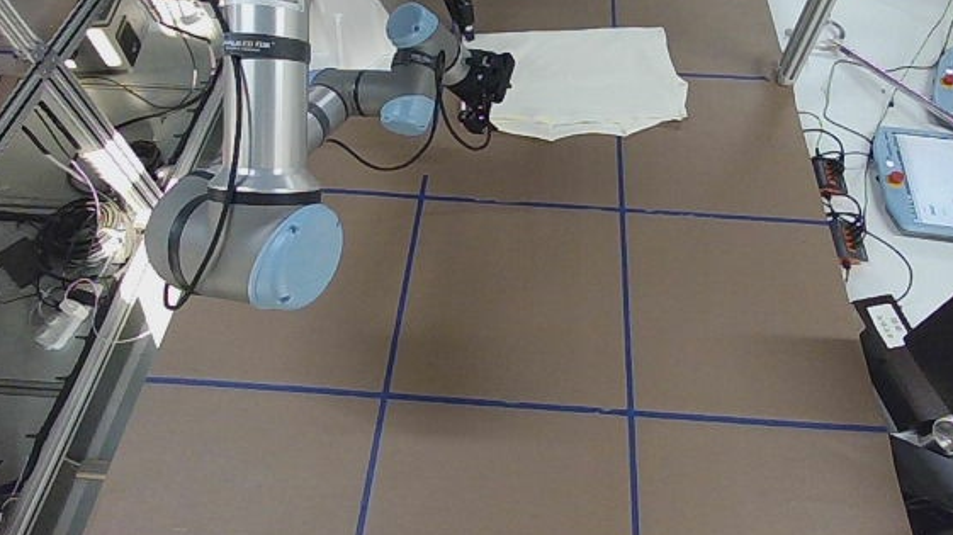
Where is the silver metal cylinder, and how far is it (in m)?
(948, 432), 1.060 m
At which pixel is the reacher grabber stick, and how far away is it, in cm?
(828, 43), 166.1 cm
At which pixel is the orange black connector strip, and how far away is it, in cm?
(848, 230), 127.3 cm
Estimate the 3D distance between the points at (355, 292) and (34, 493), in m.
1.191
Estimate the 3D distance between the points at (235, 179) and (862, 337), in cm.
103.4
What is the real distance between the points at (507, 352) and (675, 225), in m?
0.419
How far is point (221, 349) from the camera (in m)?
1.061
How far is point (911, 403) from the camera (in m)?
1.053
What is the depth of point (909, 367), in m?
1.080
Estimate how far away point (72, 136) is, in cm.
170.2
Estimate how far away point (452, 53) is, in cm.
102.3
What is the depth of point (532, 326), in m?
1.089
